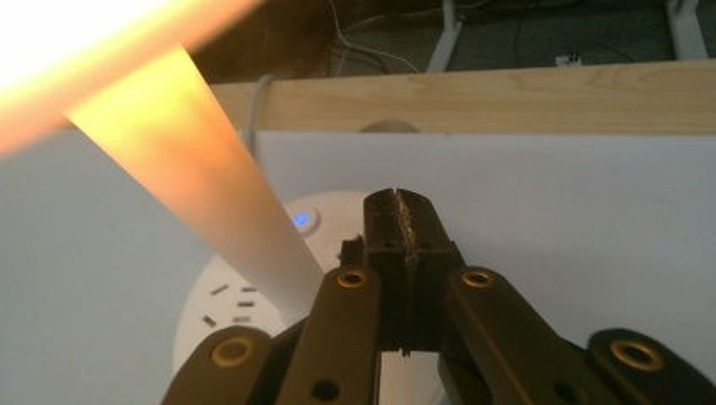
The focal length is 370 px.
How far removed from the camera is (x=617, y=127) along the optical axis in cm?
22.8

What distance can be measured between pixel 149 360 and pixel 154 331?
15 mm

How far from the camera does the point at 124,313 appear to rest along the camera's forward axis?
19.9cm

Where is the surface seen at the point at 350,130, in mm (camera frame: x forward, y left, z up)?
(289, 6, 56)

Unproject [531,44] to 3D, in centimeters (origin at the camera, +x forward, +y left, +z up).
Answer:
(123.3, -58.7, 53.3)

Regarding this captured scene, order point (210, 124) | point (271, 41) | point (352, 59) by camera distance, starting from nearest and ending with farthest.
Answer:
1. point (210, 124)
2. point (271, 41)
3. point (352, 59)

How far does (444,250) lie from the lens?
0.256ft

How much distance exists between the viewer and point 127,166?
0.232 feet

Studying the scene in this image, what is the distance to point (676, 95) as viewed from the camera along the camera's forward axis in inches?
9.15

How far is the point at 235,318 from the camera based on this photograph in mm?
146

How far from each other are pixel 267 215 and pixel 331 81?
274 millimetres

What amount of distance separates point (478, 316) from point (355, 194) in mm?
117

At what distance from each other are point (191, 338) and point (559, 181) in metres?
0.186

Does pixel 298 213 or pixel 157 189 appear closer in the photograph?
pixel 157 189

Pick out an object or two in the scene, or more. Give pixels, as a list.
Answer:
- blue-lit button (303, 220)

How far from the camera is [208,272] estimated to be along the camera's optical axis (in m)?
0.163

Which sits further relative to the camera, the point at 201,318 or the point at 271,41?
the point at 271,41

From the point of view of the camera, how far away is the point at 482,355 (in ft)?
0.188
